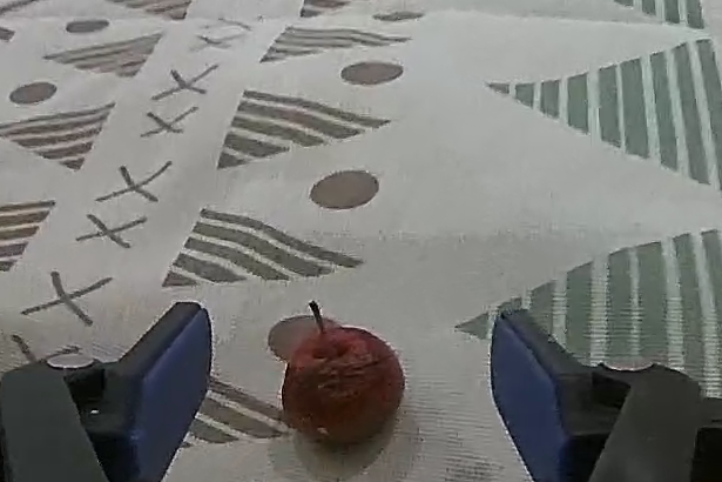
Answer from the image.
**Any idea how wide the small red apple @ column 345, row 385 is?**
2.5 cm

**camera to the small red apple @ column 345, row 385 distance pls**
17.5 cm

